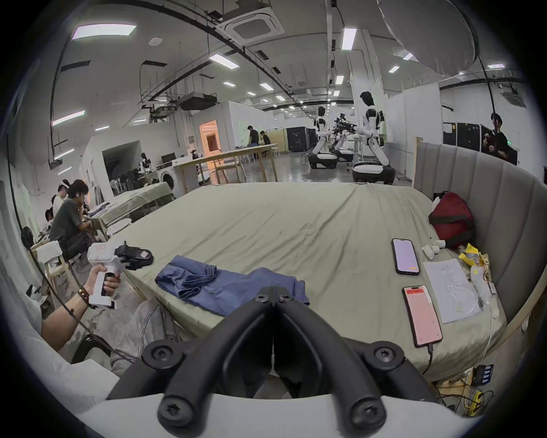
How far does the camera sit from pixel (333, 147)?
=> I'd say 4.418m.
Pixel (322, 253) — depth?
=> 0.481m.
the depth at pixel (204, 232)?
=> I'd estimate 0.689m.
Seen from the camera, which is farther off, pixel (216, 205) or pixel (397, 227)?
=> That would be pixel (216, 205).
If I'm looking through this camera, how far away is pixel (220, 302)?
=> That's 0.331m.
